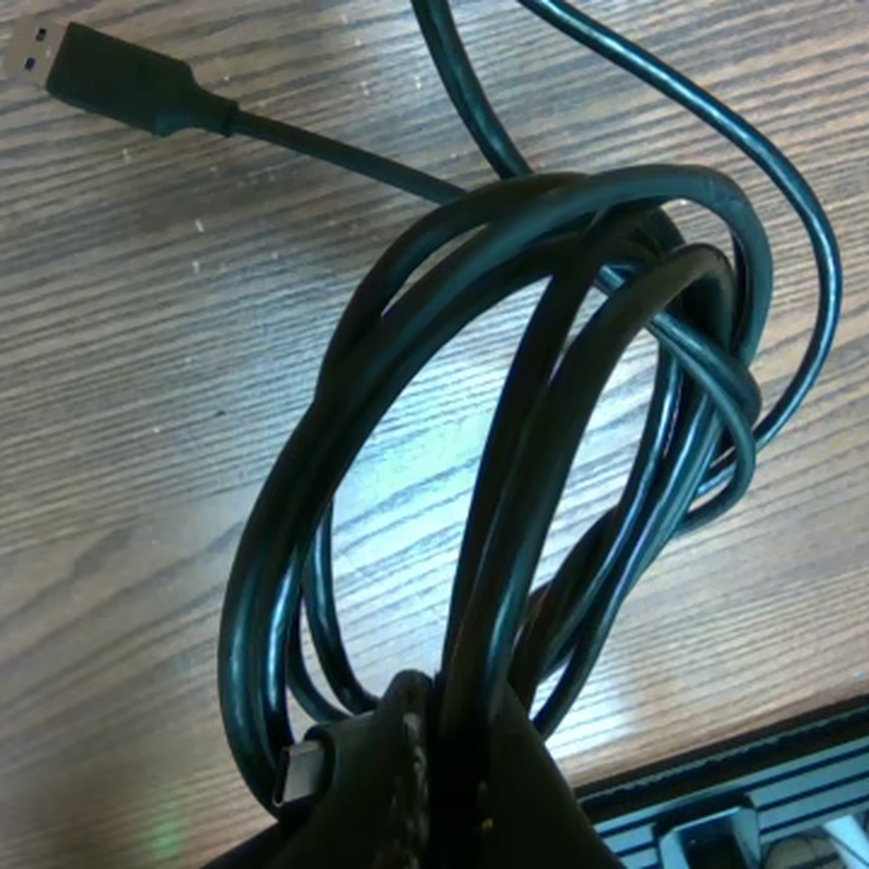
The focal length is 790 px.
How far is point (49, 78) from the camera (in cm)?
17.1
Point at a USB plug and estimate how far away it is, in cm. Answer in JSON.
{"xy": [100, 73], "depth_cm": 17.0}
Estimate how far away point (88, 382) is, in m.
0.214
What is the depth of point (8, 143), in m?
0.180
